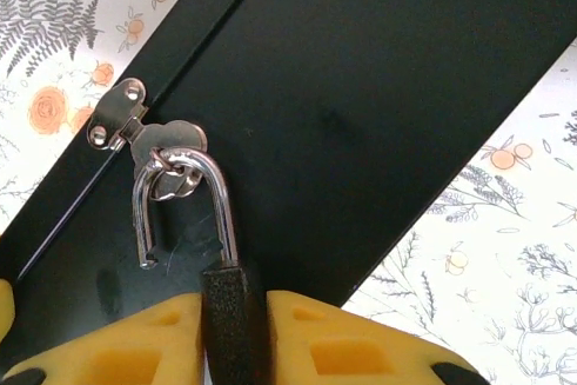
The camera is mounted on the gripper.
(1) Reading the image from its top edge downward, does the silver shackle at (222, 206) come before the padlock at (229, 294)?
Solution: yes
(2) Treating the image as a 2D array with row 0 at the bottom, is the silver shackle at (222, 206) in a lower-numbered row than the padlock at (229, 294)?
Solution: no
